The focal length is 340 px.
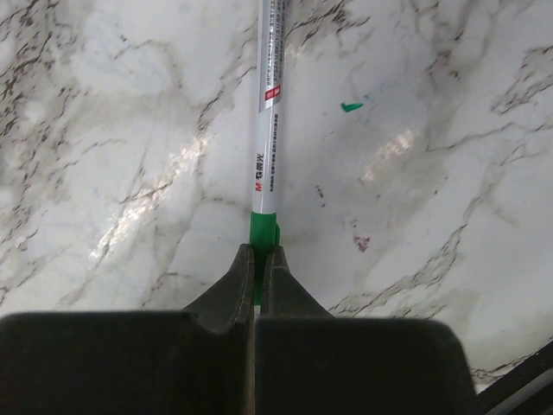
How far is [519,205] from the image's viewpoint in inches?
6.04

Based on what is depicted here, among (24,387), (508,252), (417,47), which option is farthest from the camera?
(508,252)

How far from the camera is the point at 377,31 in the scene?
0.444 feet

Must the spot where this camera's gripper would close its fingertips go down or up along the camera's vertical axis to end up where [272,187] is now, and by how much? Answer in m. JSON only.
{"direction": "up", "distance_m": 0.029}

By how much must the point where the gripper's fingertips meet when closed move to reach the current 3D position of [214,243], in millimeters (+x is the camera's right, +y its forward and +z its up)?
(-23, 5, 4)

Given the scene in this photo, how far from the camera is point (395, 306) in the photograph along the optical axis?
0.164 metres

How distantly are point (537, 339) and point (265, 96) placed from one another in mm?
179

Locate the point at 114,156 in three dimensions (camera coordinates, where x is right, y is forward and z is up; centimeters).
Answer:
(-7.1, 14.5, 2.4)

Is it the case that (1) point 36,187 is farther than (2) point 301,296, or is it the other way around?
(1) point 36,187

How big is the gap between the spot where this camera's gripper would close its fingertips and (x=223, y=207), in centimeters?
2.8

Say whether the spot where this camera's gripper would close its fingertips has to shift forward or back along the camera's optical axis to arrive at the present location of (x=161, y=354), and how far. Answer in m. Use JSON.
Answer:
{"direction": "back", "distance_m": 0.114}

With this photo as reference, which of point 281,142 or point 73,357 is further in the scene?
point 281,142

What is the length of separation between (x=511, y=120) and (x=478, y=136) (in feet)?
0.051

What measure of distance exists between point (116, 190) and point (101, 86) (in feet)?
0.143

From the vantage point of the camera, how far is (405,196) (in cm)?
15.1

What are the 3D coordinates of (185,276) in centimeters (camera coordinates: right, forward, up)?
(-4.4, 15.8, -3.0)

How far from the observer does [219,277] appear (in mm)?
158

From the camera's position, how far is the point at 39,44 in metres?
0.134

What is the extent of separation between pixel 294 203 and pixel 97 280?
0.099 metres

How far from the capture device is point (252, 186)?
0.149 meters

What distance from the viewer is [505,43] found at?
137 millimetres

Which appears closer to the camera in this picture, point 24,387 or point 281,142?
point 24,387

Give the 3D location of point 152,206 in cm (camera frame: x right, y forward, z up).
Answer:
(-5.6, 15.0, 0.2)

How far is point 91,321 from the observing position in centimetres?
3.4

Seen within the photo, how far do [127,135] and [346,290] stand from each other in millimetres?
121

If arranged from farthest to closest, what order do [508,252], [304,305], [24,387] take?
[508,252] > [304,305] > [24,387]

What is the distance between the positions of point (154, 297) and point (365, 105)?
0.425 feet
